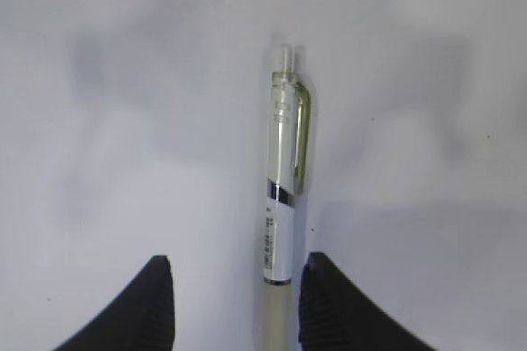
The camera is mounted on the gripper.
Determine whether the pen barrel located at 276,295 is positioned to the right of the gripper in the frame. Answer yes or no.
Yes
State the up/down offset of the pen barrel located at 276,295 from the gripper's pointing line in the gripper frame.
Down 49 mm
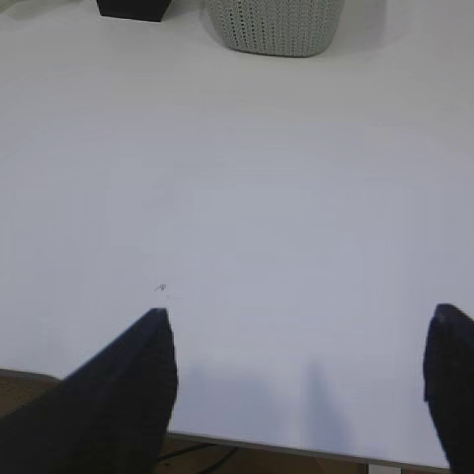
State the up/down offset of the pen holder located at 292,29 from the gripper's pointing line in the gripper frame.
Up 43 mm
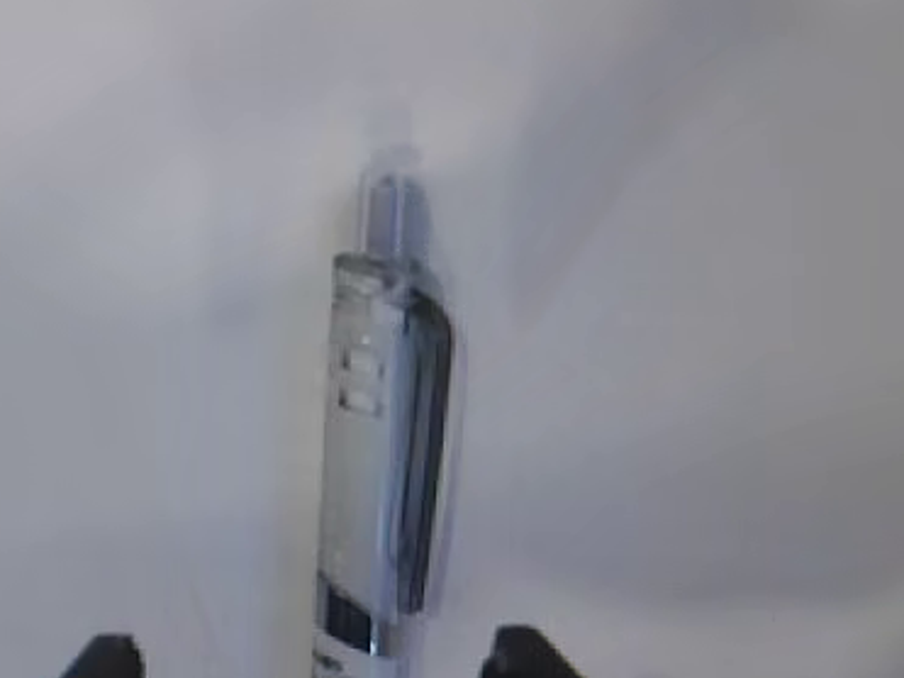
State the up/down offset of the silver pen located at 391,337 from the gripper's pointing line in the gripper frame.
Up 20 mm
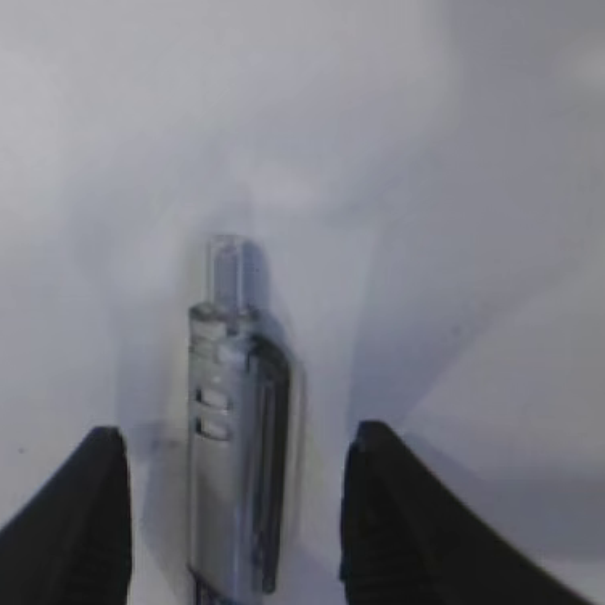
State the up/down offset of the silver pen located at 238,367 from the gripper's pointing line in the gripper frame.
Up 12 mm
